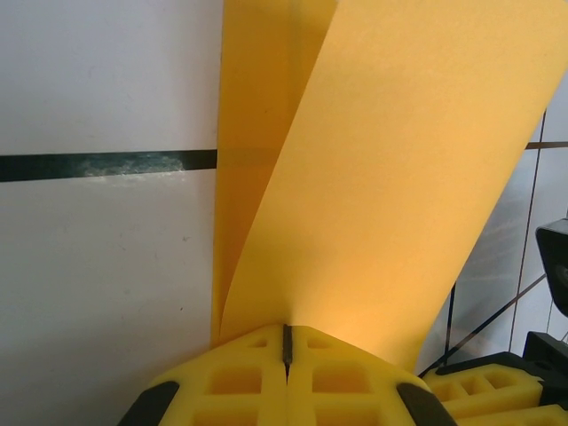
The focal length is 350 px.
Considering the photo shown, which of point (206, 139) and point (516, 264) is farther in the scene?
point (516, 264)

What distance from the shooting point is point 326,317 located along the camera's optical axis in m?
0.10

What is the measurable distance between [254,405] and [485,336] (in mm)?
198

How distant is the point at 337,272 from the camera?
9.4cm

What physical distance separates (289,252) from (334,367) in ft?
0.09

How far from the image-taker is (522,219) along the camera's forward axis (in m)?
0.21

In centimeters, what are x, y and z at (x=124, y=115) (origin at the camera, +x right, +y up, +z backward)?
(-2.8, 1.8, -6.2)

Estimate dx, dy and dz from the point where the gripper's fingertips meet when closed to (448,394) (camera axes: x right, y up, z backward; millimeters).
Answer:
(69, -42, -53)

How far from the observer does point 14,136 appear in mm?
52

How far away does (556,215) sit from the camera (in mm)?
267

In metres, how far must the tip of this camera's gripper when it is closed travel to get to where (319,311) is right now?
0.01

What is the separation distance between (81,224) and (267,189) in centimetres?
3.8

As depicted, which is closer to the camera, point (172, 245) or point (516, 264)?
point (172, 245)

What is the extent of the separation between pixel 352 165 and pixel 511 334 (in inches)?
9.07

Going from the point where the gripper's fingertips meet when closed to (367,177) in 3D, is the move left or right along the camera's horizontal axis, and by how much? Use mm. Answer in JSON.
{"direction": "right", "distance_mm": 20}

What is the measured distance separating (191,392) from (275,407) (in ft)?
0.05

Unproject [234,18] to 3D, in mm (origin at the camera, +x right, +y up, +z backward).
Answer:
(-10, 40, -72)

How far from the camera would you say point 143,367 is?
0.07 metres

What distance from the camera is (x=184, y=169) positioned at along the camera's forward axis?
2.77 inches

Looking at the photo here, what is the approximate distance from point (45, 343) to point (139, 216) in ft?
0.09

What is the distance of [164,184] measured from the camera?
0.07 m

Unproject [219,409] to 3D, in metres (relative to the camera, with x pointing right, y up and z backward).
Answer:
(-0.010, -0.032, -0.058)

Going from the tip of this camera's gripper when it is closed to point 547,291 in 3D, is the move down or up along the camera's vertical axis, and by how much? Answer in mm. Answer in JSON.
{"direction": "down", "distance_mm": 28}

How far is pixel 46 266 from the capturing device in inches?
2.27

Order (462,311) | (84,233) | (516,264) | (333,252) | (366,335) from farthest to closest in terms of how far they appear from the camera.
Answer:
(516,264) → (462,311) → (366,335) → (333,252) → (84,233)

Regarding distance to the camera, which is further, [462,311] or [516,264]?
[516,264]

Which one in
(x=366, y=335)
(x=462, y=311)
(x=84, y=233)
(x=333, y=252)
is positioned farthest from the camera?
(x=462, y=311)
